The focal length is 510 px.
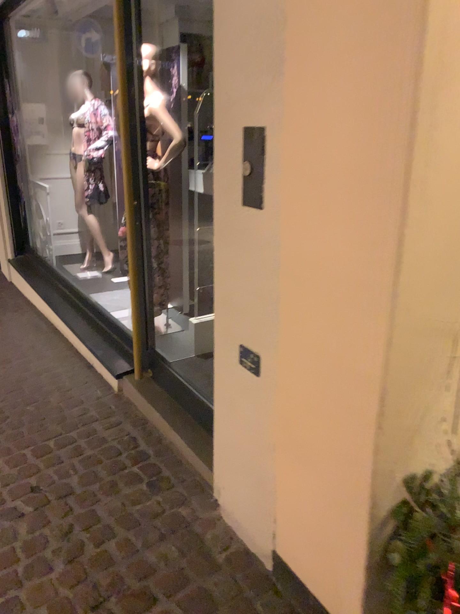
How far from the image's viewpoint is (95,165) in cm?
459

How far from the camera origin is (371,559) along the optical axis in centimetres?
121

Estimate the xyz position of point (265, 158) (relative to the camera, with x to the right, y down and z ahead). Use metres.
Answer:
(0.10, -0.37, 1.31)

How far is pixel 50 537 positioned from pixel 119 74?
1899 millimetres

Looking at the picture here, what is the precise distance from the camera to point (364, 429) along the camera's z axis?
1.13m

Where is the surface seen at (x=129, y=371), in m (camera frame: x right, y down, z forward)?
(-0.56, 0.40, 2.85)

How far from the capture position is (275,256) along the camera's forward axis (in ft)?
4.37

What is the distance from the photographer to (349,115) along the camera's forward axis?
100 cm

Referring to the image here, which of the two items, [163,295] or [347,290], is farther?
[163,295]

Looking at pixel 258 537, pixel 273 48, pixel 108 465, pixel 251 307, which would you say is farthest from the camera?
pixel 108 465

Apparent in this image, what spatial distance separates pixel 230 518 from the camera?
185 centimetres

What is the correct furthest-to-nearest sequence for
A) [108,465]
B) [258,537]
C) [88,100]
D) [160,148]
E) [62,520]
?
[88,100]
[160,148]
[108,465]
[62,520]
[258,537]

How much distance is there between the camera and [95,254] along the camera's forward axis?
4.80 metres

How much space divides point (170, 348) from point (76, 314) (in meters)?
0.97

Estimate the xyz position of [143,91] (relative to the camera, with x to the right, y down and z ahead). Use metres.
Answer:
(-0.39, -0.94, 2.29)

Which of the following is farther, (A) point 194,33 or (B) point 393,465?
(A) point 194,33

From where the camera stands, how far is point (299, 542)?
147 centimetres

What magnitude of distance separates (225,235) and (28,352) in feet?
8.04

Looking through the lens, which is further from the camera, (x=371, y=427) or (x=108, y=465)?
(x=108, y=465)

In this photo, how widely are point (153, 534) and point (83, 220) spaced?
139 inches

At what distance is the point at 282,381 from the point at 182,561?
77cm

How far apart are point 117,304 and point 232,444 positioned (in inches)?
79.0

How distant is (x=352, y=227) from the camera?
106 centimetres
